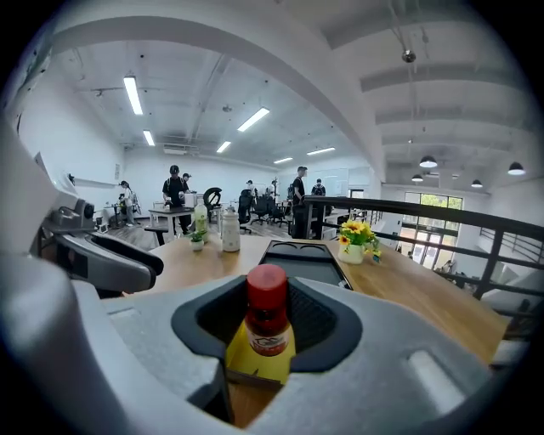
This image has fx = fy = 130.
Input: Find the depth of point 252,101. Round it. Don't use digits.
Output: two hundred sixty-seven centimetres
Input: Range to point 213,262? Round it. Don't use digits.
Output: forty-three centimetres
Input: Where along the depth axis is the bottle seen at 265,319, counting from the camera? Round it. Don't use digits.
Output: nine centimetres
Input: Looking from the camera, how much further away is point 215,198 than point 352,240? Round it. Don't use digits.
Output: sixty-two centimetres
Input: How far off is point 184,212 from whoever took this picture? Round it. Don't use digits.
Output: one hundred eighty centimetres
